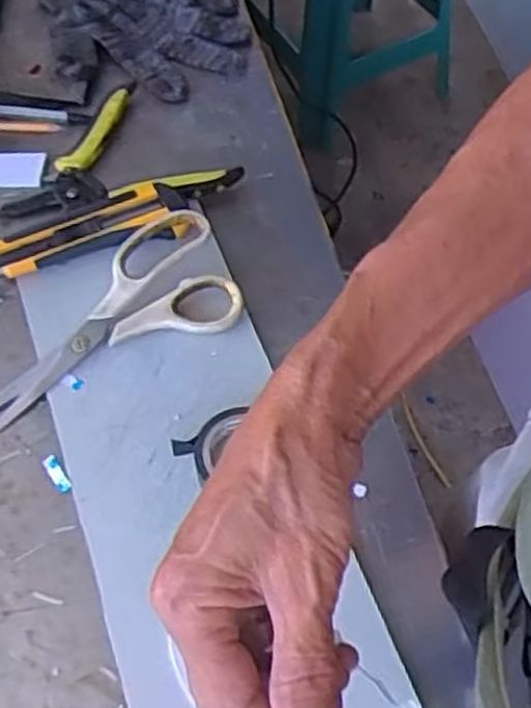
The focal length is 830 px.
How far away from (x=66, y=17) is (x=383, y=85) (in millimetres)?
1089

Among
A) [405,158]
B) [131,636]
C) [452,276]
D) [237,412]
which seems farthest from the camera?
[405,158]

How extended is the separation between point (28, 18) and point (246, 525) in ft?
1.88

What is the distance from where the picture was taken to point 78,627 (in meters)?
0.46

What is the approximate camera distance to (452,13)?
1.71 meters

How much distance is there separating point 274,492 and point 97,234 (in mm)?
333

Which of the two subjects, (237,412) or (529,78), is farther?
(237,412)

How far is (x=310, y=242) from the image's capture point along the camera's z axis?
0.60m

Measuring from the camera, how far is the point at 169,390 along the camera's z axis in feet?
1.75

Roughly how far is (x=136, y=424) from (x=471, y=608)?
23.8 centimetres

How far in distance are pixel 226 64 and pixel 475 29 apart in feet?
4.21

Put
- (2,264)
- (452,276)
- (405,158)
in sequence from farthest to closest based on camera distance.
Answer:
(405,158) > (2,264) > (452,276)

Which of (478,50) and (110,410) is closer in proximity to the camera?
(110,410)

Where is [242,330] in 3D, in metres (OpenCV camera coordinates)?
(-0.015, -0.016, 0.557)

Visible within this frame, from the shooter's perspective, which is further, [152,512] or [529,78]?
[152,512]

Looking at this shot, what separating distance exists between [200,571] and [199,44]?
0.53m

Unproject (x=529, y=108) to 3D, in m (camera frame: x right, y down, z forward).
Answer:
(0.113, -0.105, 0.345)

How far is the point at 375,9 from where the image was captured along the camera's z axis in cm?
182.3

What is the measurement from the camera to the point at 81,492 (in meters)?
0.50

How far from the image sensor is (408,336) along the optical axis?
1.081 feet

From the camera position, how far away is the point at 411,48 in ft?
5.36

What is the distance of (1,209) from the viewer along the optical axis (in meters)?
0.61

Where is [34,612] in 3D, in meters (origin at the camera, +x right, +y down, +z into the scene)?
(-0.124, 0.139, 0.468)
